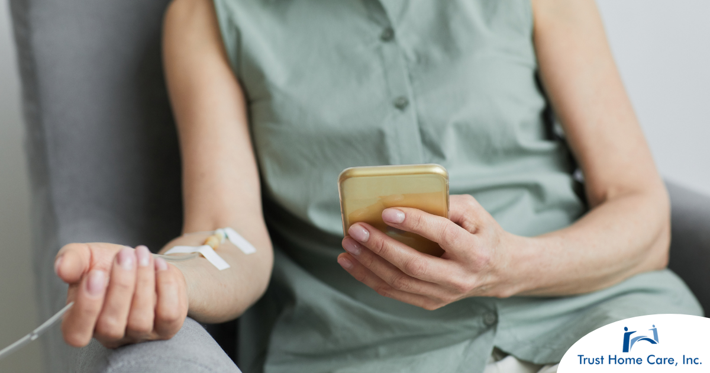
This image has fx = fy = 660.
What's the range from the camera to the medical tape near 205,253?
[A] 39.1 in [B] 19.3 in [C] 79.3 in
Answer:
B
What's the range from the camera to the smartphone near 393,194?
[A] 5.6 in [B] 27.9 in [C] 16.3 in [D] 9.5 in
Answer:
C
